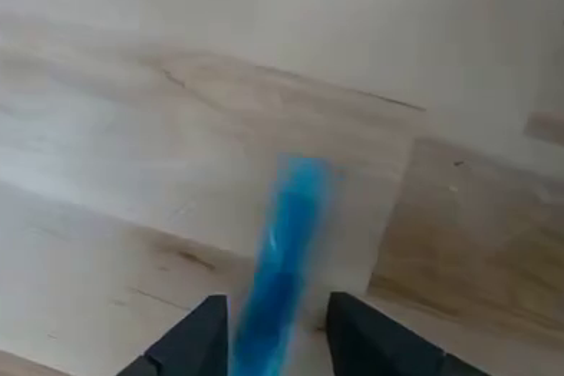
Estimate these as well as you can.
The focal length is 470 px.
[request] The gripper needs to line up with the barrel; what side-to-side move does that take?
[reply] Left 0.4 cm
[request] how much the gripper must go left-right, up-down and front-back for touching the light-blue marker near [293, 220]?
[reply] Right 0.2 cm / up 2.2 cm / forward 0.2 cm
